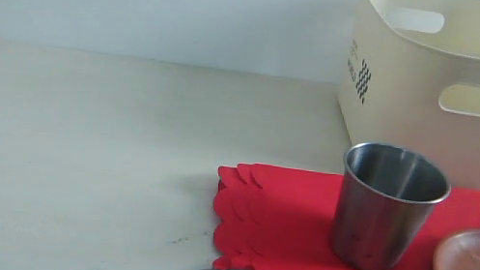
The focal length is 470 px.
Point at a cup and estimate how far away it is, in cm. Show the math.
Position in the image: (392, 187)
Edge pixels: (337, 254), (413, 151)
Size in pixels = √((413 − 337)² + (254 − 151)²) = 128 px
Physical size ≈ 9.6 cm
Distance from the camera = focal length × physical size / size in pixels = 470 × 9.6 / 128 = 35.2 cm
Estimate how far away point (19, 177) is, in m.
0.412
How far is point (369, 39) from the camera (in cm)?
48.5
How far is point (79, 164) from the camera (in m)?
0.439
